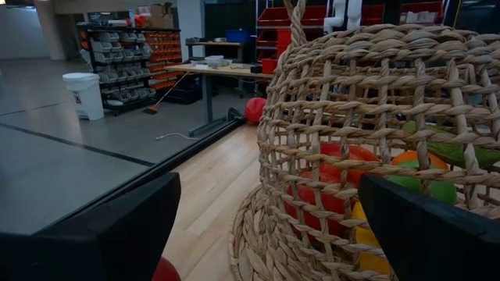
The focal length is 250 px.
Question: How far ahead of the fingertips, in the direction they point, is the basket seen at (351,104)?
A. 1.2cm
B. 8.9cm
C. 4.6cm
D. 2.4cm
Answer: B.

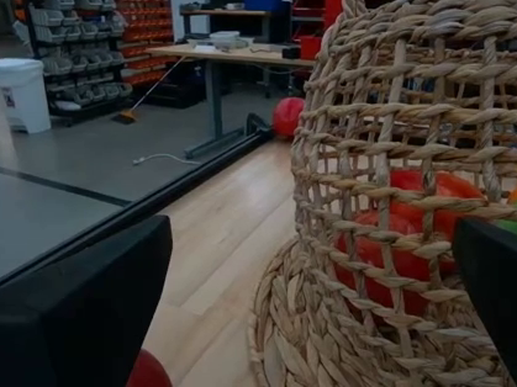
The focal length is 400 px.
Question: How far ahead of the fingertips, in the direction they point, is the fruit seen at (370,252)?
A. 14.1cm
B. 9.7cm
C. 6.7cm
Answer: C.

